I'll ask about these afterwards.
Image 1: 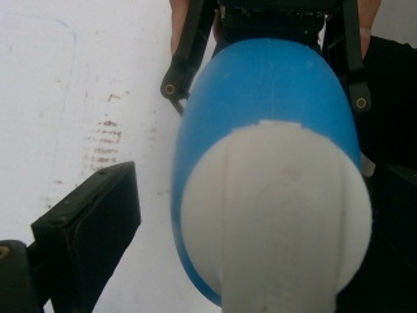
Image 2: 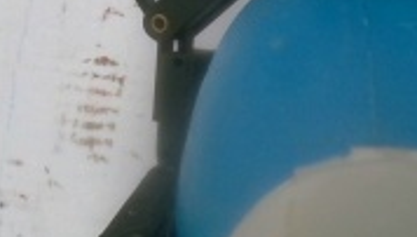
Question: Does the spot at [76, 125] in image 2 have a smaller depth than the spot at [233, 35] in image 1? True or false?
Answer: False.

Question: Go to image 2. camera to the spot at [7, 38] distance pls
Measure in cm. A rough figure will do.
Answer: 39 centimeters.

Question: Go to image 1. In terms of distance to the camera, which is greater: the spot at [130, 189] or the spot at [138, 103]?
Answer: The spot at [138, 103].

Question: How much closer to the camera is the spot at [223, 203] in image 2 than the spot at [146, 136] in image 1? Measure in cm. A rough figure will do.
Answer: 28 centimeters.

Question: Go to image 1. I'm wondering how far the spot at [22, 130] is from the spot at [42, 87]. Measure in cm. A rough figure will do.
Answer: 6 centimeters.

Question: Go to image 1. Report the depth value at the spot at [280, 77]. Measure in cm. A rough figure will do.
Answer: 6 centimeters.

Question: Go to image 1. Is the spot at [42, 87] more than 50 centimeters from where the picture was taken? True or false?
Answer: False.

